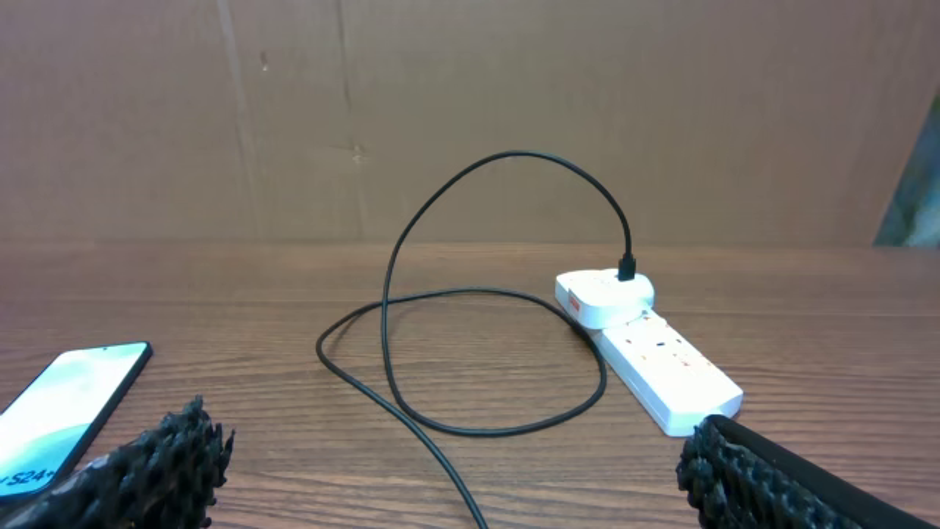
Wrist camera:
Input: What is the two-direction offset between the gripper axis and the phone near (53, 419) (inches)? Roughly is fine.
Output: Left: 12 inches and down: 7 inches
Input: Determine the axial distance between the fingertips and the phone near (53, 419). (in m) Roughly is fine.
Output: About 0.19 metres
